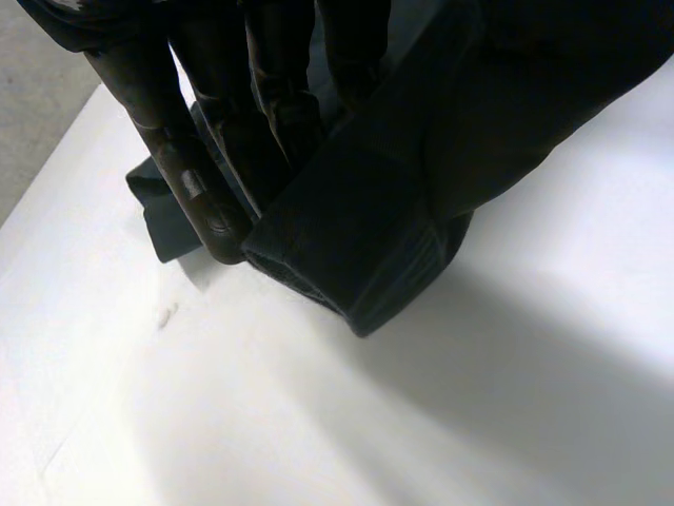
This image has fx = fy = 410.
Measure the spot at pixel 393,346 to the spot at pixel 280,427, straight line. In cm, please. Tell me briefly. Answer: Close to 8.7 cm.
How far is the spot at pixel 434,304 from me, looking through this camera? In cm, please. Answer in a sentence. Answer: I'd say 22.4 cm.
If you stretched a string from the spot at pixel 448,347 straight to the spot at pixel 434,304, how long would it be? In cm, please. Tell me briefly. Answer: Best guess: 2.5 cm.
